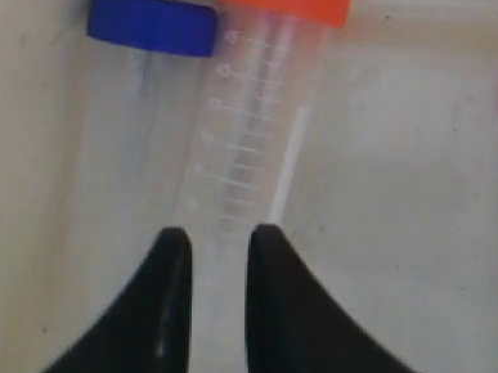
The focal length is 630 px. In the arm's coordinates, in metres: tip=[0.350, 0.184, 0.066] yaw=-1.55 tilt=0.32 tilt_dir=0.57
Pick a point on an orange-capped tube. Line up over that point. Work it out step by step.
Orange-capped tube: at (256, 104)
Going straight down, the gripper lands at: (253, 195)
Gap right in the picture ≈ 0.001 m
Gap up in the picture ≈ 0.026 m
Picture right, in the arm's axes = (cos(yaw), sin(yaw)) = (cos(-1.55), sin(-1.55)) = (0.021, -1.000)
Picture up, in the arm's axes = (-sin(yaw), cos(yaw)) = (1.000, 0.021)
Move = gap right * picture right + gap up * picture up = 0.001 * (0.021, -1.000) + 0.026 * (1.000, 0.021) = (0.026, 0.000) m
New position = tip + move = (0.350, 0.184) + (0.026, 0.000) = (0.376, 0.184) m
Length of the move = sqrt(0.026^2 + 0.000^2) = 0.026 m
Lined up before moving (within 0.02 m)? 0.026 >= 0.02, so no
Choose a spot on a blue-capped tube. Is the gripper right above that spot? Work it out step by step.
Blue-capped tube: at (148, 21)
Going straight down, the gripper lands at: (253, 195)
Gap right in the picture ≈ -0.027 m
Gap up in the picture ≈ 0.049 m
Picture right, in the arm's axes = (cos(yaw), sin(yaw)) = (cos(-1.55), sin(-1.55)) = (0.021, -1.000)
Picture up, in the arm's axes = (-sin(yaw), cos(yaw)) = (1.000, 0.021)
Move = gap right * picture right + gap up * picture up = -0.027 * (0.021, -1.000) + 0.049 * (1.000, 0.021) = (0.048, 0.028) m
New position = tip + move = (0.350, 0.184) + (0.048, 0.028) = (0.398, 0.212) m
Length of the move = sqrt(0.048^2 + 0.028^2) = 0.056 m
Lined up (within 0.02 m)? 0.056 >= 0.02, so no
